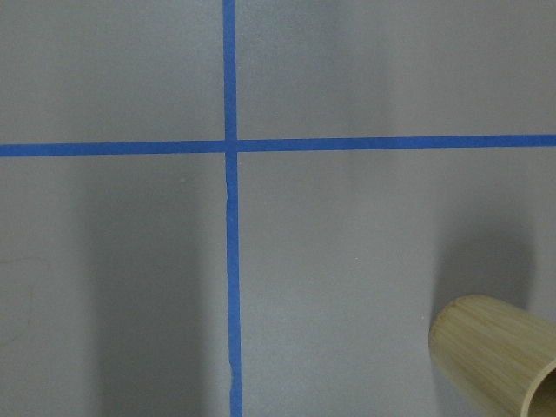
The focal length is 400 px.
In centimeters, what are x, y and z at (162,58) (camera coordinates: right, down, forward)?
(-9.6, -12.3, 33.2)

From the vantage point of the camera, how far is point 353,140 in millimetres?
336

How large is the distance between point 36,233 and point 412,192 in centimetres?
31.4

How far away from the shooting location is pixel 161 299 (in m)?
0.335

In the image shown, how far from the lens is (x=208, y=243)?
1.100 ft

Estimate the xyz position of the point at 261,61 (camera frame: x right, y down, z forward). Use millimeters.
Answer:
(-14, -121, 334)

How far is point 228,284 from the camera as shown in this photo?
336 millimetres

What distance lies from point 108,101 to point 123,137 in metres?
0.033

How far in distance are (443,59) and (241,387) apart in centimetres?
32.3

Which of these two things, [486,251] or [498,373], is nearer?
[498,373]

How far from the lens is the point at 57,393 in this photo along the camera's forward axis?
1.097ft

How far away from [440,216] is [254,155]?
16.5 cm

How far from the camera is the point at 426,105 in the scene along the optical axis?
0.337m

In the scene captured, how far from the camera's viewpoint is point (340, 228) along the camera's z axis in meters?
0.337

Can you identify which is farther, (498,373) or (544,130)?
(544,130)

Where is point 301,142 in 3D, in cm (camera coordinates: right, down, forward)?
(1.8, -5.4, 33.5)

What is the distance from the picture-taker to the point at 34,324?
333 mm

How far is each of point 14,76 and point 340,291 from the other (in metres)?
0.324

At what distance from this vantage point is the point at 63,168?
0.332m

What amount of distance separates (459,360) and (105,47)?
1.196 feet
